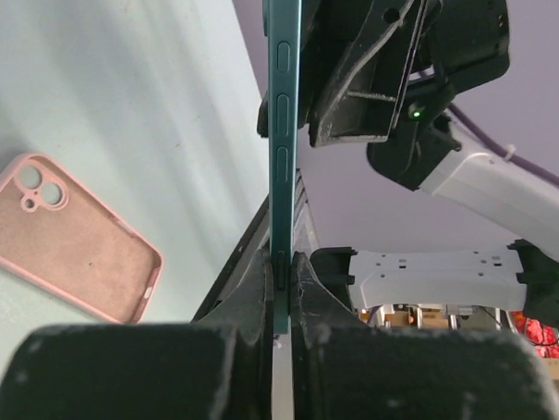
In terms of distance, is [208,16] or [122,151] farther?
[208,16]

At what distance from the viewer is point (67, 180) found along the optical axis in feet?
0.893

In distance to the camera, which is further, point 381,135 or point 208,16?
point 208,16

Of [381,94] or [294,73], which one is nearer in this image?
[294,73]

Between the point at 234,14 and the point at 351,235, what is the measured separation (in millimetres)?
514

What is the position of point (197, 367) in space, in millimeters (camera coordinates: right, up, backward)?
(-7, -14, -32)

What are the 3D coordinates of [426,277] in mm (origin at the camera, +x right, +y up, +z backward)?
(173, -80, -419)

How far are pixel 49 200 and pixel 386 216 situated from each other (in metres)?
0.662

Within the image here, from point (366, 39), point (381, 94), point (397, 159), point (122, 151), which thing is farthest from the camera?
point (122, 151)

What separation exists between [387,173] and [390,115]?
0.109 metres

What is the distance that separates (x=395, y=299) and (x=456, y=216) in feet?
1.277

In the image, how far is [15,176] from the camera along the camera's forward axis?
9.40 inches

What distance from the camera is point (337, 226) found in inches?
32.72

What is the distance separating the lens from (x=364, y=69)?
193 millimetres

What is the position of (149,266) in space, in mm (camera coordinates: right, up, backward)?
(-121, -53, -338)

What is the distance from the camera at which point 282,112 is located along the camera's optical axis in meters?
0.097

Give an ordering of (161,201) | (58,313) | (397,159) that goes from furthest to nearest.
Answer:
1. (161,201)
2. (397,159)
3. (58,313)

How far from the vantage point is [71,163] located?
27.9cm

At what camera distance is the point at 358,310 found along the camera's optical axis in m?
0.462

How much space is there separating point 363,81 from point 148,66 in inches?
10.20

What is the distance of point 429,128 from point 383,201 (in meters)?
0.482

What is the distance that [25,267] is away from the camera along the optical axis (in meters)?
0.239

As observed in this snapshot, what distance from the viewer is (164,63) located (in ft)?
1.286
